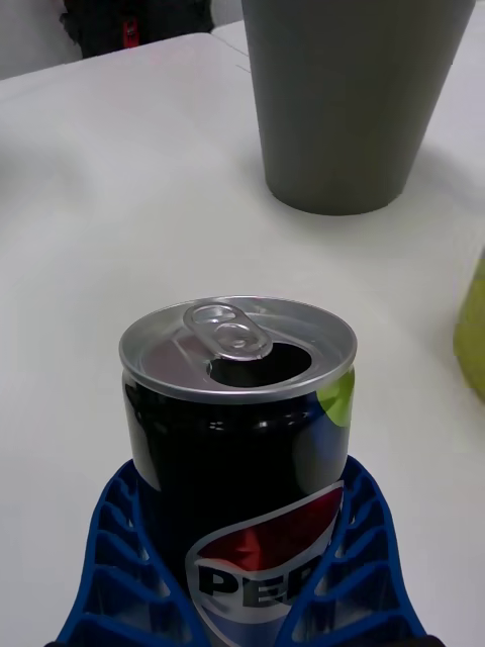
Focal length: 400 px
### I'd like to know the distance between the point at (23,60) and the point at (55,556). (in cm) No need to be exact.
Around 133 cm

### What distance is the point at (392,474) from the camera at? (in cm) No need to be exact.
Around 24 cm

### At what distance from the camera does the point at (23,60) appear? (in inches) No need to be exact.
Around 43 in

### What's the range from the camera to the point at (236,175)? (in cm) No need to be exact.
Around 46 cm

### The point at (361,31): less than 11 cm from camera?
Nope

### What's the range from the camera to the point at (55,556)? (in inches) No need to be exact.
Around 8 in

